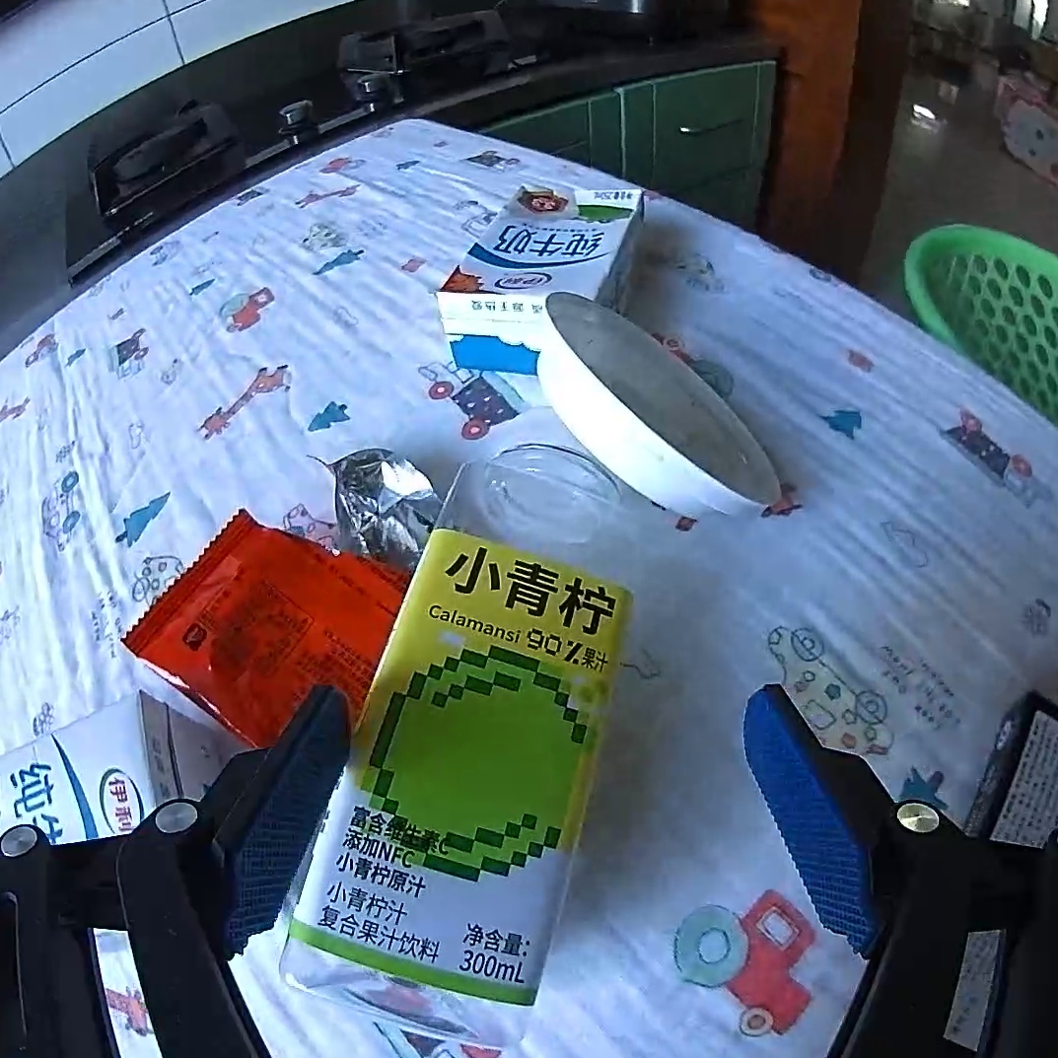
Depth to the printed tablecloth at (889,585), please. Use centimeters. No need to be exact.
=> Somewhere near 18 cm.
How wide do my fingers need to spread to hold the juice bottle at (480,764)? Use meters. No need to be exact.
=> Around 0.05 m across.
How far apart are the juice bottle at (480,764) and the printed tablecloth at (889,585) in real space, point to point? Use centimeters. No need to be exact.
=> It's about 14 cm.
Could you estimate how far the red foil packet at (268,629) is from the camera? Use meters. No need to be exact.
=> Maybe 0.16 m.
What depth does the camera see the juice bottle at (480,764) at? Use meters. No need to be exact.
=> Around 0.12 m.
